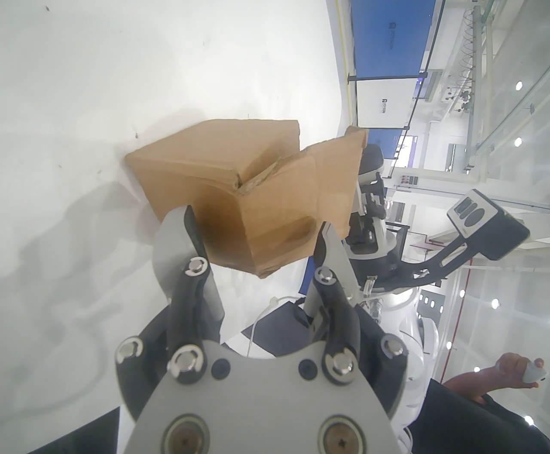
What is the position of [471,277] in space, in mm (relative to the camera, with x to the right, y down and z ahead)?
(5664, 1401, 5374)

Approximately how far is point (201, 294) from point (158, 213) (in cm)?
8.3

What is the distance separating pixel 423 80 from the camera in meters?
3.171

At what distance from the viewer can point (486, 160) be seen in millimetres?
4465

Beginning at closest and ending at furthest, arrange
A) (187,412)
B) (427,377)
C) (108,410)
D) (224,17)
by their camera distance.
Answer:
(187,412)
(108,410)
(224,17)
(427,377)

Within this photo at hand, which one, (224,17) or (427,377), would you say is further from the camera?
(427,377)

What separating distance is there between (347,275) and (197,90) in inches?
6.67

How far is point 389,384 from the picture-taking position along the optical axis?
0.202ft

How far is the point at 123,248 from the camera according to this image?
131 millimetres

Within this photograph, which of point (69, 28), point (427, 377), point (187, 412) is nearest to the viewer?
point (187, 412)

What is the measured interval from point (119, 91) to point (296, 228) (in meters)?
0.128

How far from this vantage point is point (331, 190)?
13.1 centimetres

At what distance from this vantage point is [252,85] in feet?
0.710

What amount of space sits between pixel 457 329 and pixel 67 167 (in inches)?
312.21

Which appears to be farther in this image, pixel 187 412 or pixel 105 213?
pixel 105 213

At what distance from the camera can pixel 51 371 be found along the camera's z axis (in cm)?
10.4

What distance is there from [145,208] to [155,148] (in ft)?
0.136

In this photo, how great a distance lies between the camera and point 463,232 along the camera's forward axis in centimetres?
16.6

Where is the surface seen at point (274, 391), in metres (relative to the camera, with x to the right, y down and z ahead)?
(0.002, 0.044, 0.054)

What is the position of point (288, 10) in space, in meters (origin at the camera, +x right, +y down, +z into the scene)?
(0.027, -0.279, 0.247)

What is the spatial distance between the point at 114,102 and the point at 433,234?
8051 mm

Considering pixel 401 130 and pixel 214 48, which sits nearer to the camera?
pixel 214 48

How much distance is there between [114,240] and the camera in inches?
4.93
